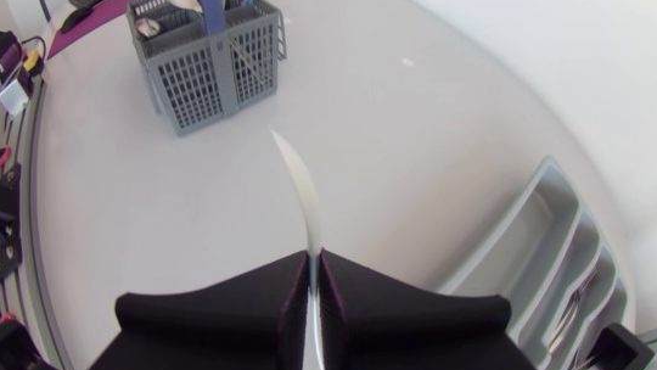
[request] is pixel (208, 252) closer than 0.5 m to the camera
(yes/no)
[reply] Yes.
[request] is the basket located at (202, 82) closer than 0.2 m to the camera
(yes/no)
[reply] No.
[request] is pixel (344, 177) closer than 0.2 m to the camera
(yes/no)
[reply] No.
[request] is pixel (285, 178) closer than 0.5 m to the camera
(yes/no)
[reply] Yes.
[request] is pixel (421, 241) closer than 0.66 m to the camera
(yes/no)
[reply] Yes.
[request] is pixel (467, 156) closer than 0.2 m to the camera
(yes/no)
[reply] No.
